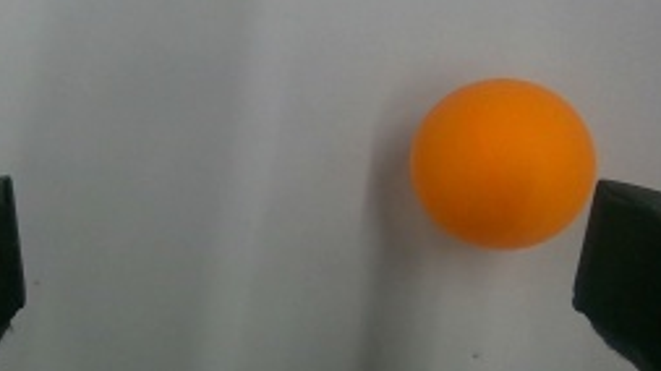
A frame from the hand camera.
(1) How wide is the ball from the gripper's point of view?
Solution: ~1.6 in
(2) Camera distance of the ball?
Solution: ~4.8 in
